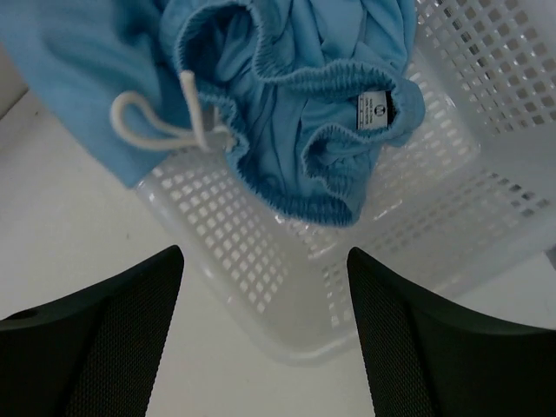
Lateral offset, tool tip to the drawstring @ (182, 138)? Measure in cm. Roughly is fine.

Left 6 cm

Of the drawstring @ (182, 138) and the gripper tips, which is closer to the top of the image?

The drawstring @ (182, 138)

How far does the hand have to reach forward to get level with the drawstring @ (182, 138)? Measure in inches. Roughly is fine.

4 in

